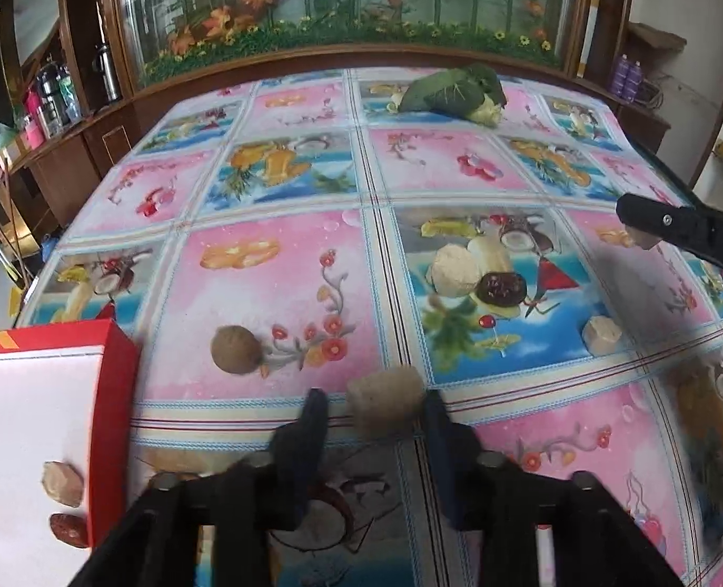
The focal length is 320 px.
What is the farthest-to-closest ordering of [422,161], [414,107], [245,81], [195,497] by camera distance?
[245,81] → [414,107] → [422,161] → [195,497]

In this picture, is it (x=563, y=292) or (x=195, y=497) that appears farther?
(x=563, y=292)

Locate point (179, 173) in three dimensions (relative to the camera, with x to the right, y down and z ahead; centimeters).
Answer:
(-18.3, -12.2, 27.3)

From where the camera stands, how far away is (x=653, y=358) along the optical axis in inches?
5.33

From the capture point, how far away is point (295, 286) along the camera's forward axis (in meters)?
0.175

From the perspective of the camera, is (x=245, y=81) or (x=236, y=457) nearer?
(x=236, y=457)

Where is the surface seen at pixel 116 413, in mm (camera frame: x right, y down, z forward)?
(-114, 52, 111)

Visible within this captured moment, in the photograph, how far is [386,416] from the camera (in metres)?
0.111

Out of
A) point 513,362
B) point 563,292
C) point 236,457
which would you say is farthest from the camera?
point 563,292

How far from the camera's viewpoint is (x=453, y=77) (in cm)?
32.2

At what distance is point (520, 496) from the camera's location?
58 mm

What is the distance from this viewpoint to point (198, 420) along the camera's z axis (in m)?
0.126

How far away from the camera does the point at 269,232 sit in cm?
20.3

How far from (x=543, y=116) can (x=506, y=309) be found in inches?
15.58

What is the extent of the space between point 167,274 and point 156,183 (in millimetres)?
147

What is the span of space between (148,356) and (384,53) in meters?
1.166

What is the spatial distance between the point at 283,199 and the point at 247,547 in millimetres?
219

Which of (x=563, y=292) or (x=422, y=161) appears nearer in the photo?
(x=563, y=292)

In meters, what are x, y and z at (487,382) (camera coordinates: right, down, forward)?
(0.057, 0.040, 0.136)

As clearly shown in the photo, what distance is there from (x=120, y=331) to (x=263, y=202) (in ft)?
0.451

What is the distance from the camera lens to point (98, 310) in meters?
0.168

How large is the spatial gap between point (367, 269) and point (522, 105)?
408 mm

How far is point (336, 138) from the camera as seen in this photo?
0.971ft
